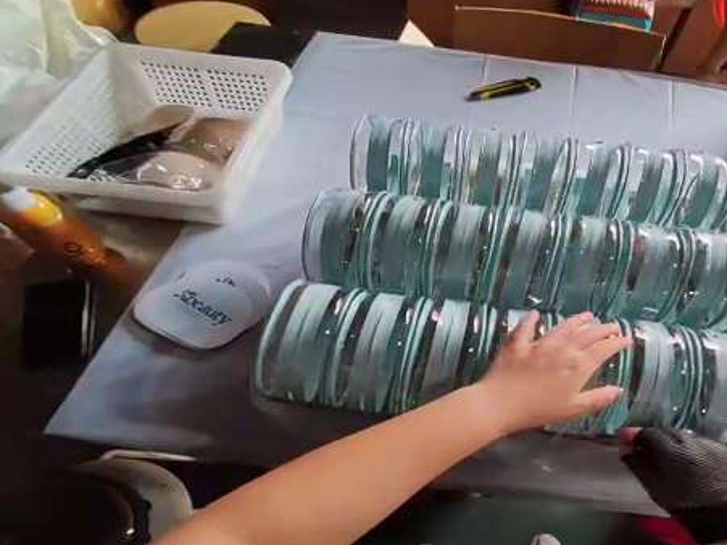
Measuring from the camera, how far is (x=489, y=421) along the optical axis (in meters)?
0.35

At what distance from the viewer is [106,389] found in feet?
2.38

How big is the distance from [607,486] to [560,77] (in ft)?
3.56

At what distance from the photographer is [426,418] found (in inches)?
13.71

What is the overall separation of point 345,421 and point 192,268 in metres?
0.46

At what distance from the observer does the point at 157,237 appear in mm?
992

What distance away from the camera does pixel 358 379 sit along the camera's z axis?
0.46m

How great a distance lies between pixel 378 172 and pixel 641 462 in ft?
1.69

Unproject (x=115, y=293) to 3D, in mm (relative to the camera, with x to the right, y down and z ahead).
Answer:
(-350, 52, 873)

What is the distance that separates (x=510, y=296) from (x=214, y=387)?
1.501 feet

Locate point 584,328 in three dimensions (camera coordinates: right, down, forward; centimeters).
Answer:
(19.9, 6.4, 42.6)

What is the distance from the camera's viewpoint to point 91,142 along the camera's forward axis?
1.01m

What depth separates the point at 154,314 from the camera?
0.82m

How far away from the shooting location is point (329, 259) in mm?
575

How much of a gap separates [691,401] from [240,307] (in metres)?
0.61

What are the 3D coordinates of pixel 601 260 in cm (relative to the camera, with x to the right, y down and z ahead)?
(25.3, -2.1, 51.1)

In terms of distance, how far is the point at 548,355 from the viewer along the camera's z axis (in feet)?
1.26
